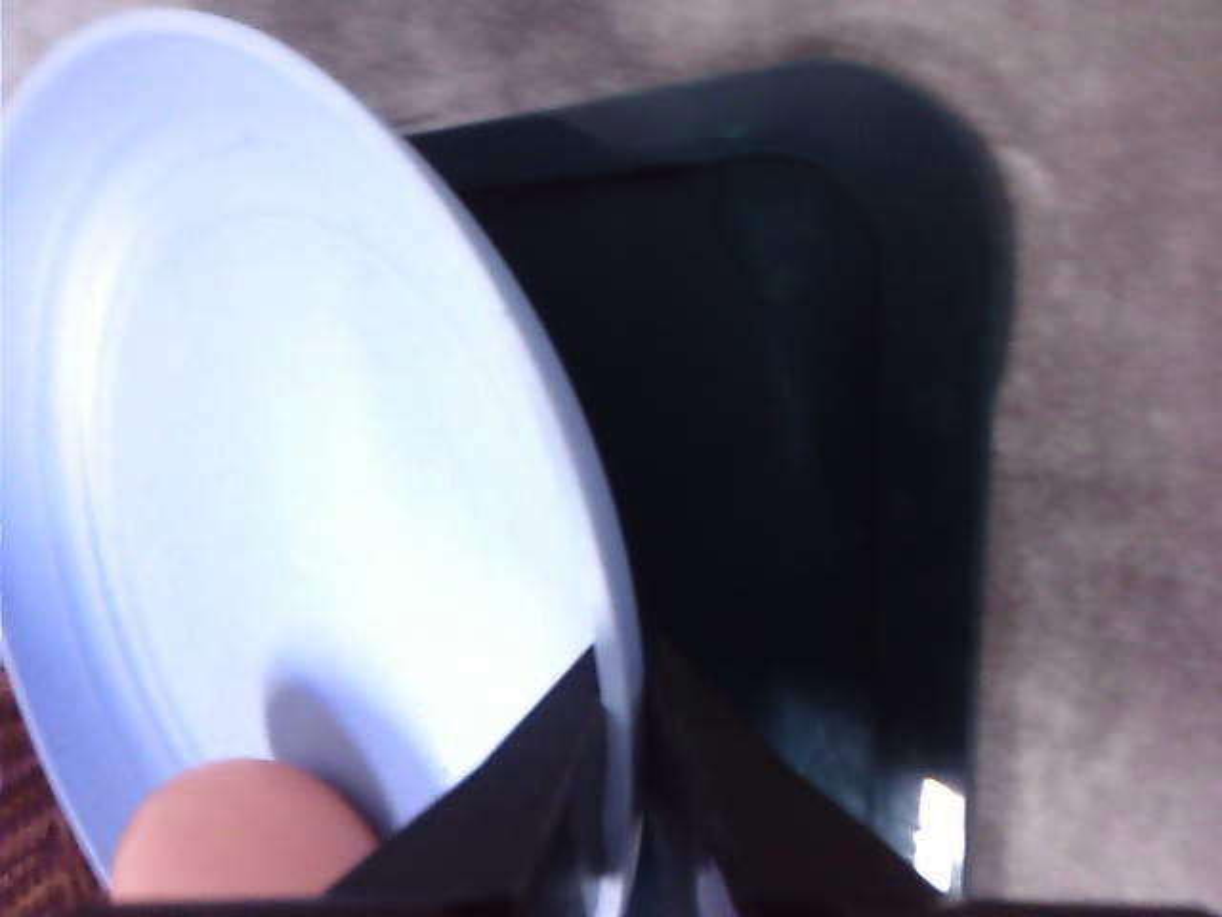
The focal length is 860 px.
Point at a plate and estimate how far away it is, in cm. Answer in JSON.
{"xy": [312, 533], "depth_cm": 16.9}
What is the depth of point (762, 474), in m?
0.114
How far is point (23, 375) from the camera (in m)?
0.200
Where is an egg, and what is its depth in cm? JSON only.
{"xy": [235, 830], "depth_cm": 16.5}
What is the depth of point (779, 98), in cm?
9.8
